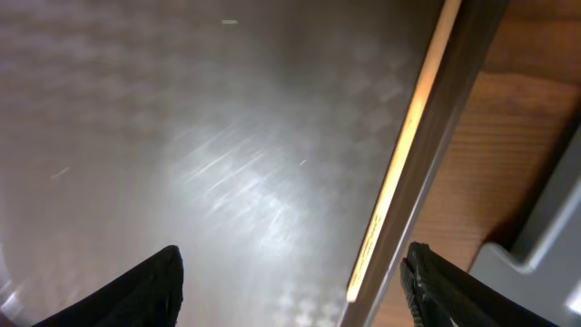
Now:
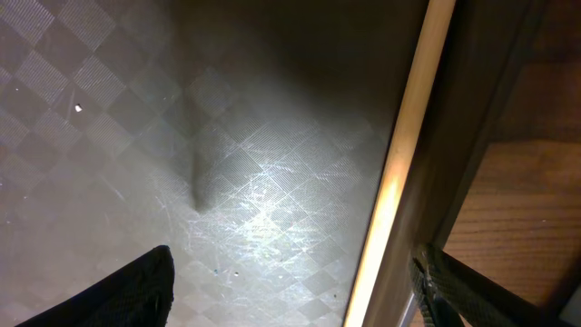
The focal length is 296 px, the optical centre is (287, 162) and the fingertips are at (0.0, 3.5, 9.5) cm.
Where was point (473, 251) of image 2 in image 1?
[471, 159]
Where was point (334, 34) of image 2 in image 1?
out of view
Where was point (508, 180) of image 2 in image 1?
[495, 102]
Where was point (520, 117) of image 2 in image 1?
[503, 56]
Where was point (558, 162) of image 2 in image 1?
[527, 91]
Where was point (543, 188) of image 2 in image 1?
[518, 111]
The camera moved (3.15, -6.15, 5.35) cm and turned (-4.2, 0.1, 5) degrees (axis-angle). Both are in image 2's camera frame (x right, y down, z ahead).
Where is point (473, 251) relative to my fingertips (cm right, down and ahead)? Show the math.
In image 1: (471, 159)
Lens distortion: small
Without the rotation = (471, 159) rotated by (4.2, -0.1, -5) degrees = (469, 121)
Shift in y = 121 - 251 = -130 px
Pixels from centre = 121 - 162 = -41 px
Depth = (focal length × move down - pixels from centre × move ahead) / shift = (296 × (-6.15) - (-41) × 5.35) / (-130) = (-1820.4 - (-219.35)) / (-130) = -1601.05 / (-130) = 12.3 cm
Right of the camera = (x - centre x) × depth / focal length = (473 - 287) × 12.3 / 296 = 7.7 cm
Down from the camera = (y - centre y) × depth / focal length = (251 - 162) × 12.3 / 296 = 3.7 cm
Offset = (right, down, depth) - fingertips = (7.7, 3.7, 12.3) - (0.0, 3.5, 9.5) = (7.7, 0.2, 2.8) cm
Would closing now pinch that exact spot? no
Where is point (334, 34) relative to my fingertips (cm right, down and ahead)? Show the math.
In image 1: out of view, so can't triangulate
Estimated depth ≈ 8.6 cm
Right of the camera = (x - centre x) × depth / focal length = (334 - 287) × 8.6 / 296 = 1.4 cm
Down from the camera = (y - centre y) × depth / focal length = (34 - 162) × 8.6 / 296 = -3.7 cm
Offset = (right, down, depth) - fingertips = (1.4, -3.7, 8.6) - (0.0, 3.5, 9.5) = (1.4, -7.2, -0.9) cm
Would closing now pinch that exact spot? no
